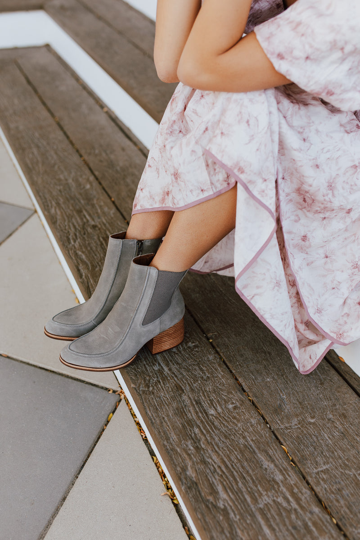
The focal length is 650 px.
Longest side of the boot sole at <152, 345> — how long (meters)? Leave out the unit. 0.25
